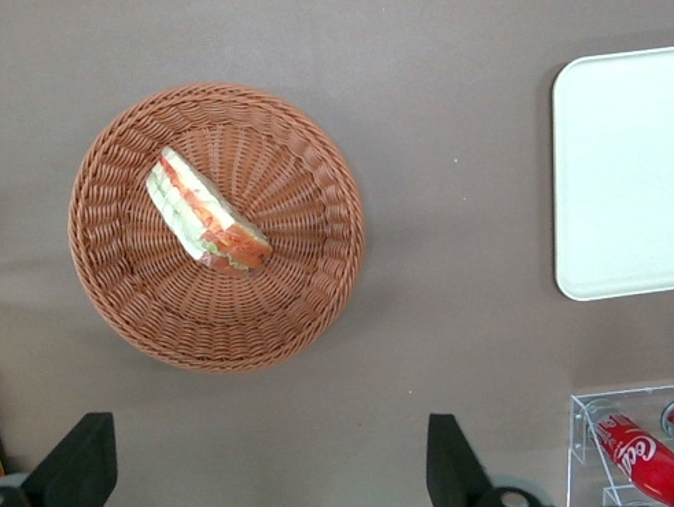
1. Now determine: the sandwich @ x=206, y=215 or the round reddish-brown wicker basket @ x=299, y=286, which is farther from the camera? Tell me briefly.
The round reddish-brown wicker basket is the farther one.
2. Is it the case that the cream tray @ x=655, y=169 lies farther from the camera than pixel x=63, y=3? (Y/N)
Y
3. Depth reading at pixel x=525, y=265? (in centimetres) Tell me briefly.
I'd say 60.9 cm.
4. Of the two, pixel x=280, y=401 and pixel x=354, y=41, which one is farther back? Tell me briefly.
Pixel x=280, y=401 is farther.
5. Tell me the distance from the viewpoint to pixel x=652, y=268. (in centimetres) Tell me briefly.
Estimated at 61.7 cm.
